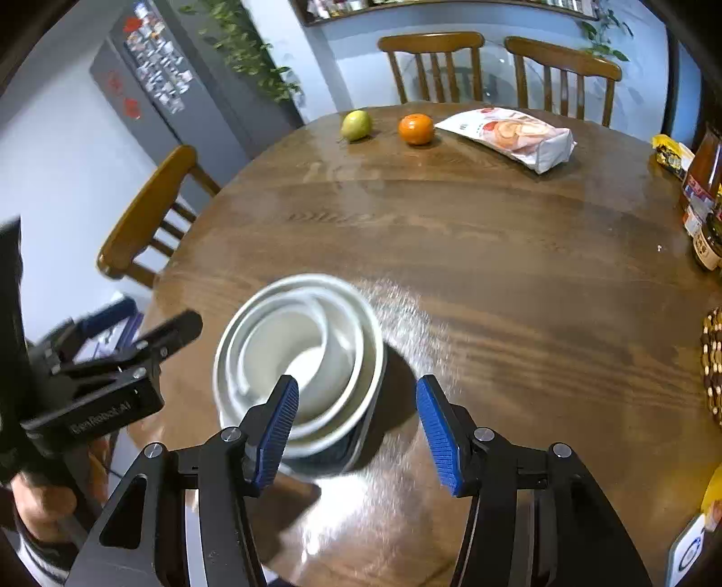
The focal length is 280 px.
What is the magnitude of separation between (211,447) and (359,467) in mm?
169

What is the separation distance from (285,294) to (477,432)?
179mm

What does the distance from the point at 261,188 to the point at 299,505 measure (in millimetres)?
522

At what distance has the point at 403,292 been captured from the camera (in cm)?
27.8

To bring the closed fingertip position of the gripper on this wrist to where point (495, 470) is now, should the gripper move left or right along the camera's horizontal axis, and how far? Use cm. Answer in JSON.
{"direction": "right", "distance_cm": 3.9}

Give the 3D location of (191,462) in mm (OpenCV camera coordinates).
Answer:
(-54, 50, 68)

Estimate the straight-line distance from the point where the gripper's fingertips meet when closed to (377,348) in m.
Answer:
0.058

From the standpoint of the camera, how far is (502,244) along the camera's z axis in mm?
270

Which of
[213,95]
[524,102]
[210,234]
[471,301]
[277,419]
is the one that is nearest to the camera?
[277,419]

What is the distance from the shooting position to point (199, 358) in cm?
31.7

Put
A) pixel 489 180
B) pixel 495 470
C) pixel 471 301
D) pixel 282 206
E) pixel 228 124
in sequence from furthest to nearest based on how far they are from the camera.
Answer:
1. pixel 228 124
2. pixel 282 206
3. pixel 489 180
4. pixel 471 301
5. pixel 495 470

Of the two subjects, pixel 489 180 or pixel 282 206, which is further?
pixel 282 206

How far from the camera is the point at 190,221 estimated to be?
2.033 feet

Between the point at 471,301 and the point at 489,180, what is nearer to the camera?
the point at 471,301

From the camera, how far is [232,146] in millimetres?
1052

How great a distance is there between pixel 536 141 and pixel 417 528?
44.8 cm

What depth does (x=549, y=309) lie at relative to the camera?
22.1 centimetres

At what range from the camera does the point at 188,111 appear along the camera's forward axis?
2.856 feet

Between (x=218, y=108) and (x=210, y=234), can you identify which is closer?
(x=210, y=234)

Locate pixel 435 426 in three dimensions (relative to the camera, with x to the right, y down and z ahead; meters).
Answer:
(0.029, 0.045, 0.098)

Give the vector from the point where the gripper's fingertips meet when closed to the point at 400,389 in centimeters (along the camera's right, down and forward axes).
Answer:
(3.5, 3.3, 10.1)

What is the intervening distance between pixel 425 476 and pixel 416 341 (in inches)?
4.73

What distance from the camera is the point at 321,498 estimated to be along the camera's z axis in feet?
0.652

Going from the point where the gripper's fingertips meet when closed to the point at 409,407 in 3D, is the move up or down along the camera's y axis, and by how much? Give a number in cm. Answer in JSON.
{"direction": "down", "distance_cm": 4.6}

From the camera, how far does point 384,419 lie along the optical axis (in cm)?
22.1

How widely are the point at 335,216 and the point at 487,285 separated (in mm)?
223

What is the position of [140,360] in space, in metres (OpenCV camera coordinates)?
(-0.108, 0.026, 0.105)
